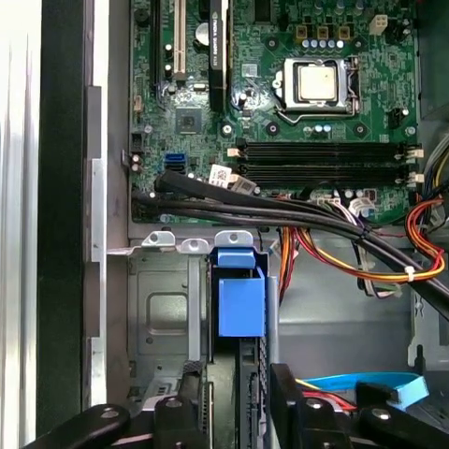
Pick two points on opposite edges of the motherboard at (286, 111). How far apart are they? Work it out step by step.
Actual size ≈ 24.4 cm
Opposite edges: (130, 111), (416, 111)
Apparent size = 416 - 130 = 286 px
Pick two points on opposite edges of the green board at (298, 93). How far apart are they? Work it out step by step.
Actual size ≈ 24.2 cm
Opposite edges: (131, 96), (414, 92)
Apparent size = sqrt((414 - 131)^2 + (96 - 92)^2) = 283 px
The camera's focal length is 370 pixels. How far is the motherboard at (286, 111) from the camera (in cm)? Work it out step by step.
Distance = focal length * actual size / apparent size = 370 * 24.4 / 286 = 31.6 cm
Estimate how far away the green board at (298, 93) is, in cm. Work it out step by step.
Distance = focal length * actual size / apparent size = 370 * 24.2 / 283 = 31.6 cm
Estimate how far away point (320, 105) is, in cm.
30.9
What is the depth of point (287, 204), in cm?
24.3
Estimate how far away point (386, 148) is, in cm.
30.7
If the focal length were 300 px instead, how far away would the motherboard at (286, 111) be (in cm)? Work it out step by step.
Distance = focal length * actual size / apparent size = 300 * 24.4 / 286 = 25.6 cm
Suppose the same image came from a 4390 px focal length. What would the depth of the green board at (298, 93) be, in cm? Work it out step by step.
Distance = focal length * actual size / apparent size = 4390 * 24.2 / 283 = 375.4 cm
